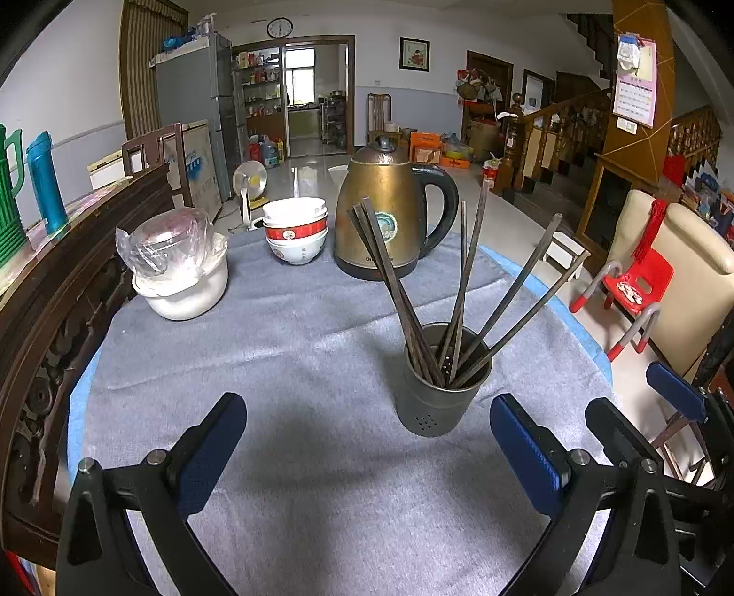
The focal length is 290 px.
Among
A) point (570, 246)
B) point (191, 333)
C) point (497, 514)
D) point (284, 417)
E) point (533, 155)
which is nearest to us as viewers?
point (497, 514)

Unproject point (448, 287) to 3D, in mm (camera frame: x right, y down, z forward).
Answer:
(141, -19, 488)

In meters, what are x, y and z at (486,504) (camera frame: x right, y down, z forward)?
(0.121, 0.204, 0.215)

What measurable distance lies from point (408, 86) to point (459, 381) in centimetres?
476.3

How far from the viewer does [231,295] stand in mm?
462

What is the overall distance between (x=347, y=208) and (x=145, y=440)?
446mm

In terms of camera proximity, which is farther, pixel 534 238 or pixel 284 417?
pixel 534 238

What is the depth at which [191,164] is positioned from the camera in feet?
5.190

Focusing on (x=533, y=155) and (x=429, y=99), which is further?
(x=429, y=99)

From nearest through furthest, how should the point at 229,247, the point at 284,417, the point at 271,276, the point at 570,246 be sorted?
the point at 284,417 → the point at 271,276 → the point at 229,247 → the point at 570,246

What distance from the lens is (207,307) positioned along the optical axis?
0.423 metres

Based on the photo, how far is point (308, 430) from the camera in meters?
0.285

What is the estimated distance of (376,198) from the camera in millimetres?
421

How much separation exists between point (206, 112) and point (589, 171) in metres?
3.836

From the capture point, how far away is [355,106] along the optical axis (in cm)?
367.2

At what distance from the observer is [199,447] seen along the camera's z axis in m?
0.068

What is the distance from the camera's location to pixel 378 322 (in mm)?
418

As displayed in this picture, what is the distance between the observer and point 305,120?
4110 millimetres

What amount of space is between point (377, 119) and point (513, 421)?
461.5 cm

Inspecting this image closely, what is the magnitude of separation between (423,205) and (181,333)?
0.447 meters

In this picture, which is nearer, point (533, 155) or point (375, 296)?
point (375, 296)

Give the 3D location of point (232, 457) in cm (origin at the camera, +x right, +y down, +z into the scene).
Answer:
(-14.5, 16.9, 25.1)

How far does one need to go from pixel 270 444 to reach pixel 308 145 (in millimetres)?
4867
